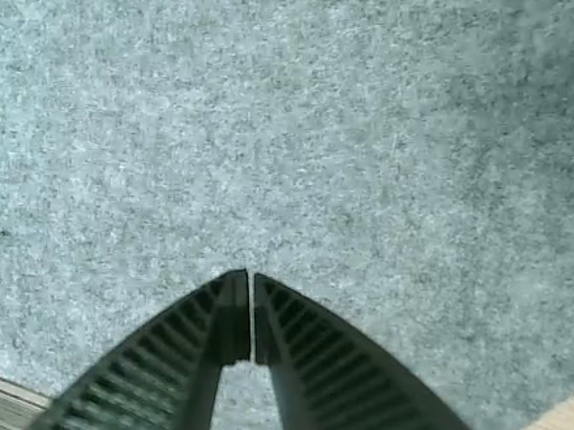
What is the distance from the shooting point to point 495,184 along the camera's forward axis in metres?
0.20

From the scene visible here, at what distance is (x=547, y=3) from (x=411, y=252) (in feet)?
0.31

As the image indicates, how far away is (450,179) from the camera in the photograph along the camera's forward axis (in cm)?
20.9

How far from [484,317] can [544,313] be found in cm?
2.0

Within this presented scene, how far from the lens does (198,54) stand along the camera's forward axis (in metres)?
0.24

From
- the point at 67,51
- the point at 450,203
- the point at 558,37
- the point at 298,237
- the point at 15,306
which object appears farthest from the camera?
the point at 15,306

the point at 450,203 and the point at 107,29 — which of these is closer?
the point at 450,203

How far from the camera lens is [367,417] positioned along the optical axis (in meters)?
0.09

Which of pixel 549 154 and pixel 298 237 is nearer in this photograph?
pixel 549 154

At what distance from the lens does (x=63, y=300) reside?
11.29 inches

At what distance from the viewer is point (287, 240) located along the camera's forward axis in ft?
0.78

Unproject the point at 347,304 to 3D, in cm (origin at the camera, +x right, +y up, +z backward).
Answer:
(2.4, -3.5, -23.2)

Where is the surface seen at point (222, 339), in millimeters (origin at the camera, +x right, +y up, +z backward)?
(-13, -25, -122)

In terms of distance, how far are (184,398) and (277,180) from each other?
0.15m

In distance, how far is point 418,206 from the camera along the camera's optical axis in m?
0.21

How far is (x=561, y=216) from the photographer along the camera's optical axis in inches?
7.74

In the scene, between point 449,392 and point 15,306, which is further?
point 15,306

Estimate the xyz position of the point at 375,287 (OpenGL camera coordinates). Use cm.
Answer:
(3.4, -2.8, -22.7)

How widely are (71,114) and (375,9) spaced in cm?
14.6

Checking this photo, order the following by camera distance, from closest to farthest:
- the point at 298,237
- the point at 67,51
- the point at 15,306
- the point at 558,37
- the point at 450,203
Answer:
1. the point at 558,37
2. the point at 450,203
3. the point at 298,237
4. the point at 67,51
5. the point at 15,306

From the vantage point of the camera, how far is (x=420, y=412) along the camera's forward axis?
0.09 m

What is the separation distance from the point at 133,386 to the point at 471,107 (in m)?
0.15

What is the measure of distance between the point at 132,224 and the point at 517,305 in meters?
0.16
